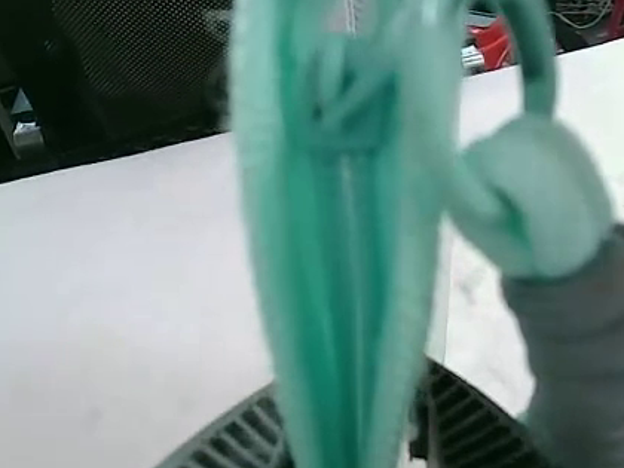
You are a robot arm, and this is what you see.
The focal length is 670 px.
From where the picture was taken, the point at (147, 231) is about 15.2 inches away.
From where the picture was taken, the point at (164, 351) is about 12.5 inches away.
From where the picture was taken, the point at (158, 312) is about 13.3 inches away.
